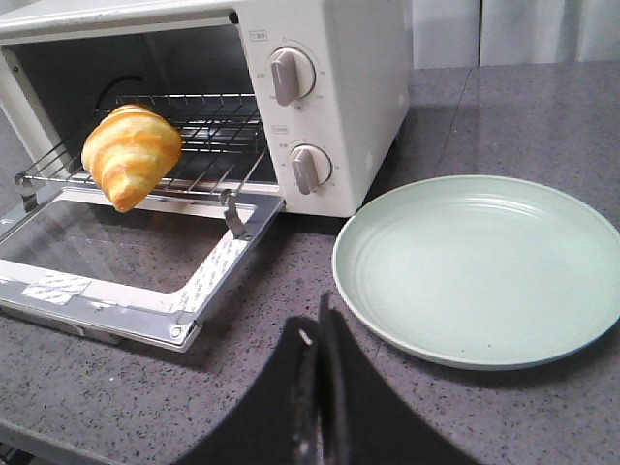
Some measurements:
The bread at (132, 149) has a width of 7.7 cm.
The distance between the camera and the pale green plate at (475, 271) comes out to 35.1 cm.
